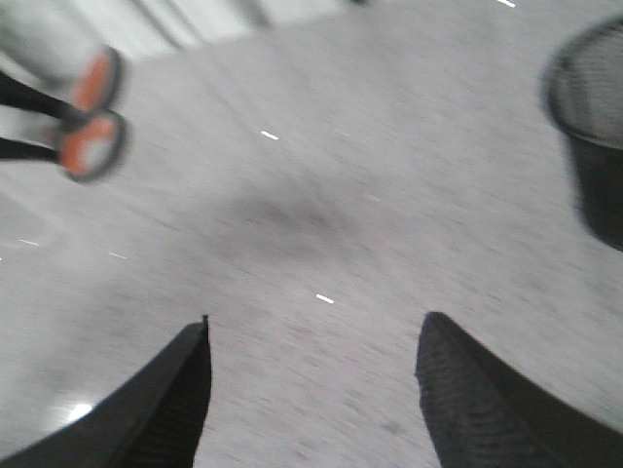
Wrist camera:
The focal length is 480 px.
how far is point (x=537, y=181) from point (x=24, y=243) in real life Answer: approx 657 mm
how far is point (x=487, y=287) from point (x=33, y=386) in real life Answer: approx 447 mm
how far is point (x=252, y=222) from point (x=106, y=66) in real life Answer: approx 210 mm
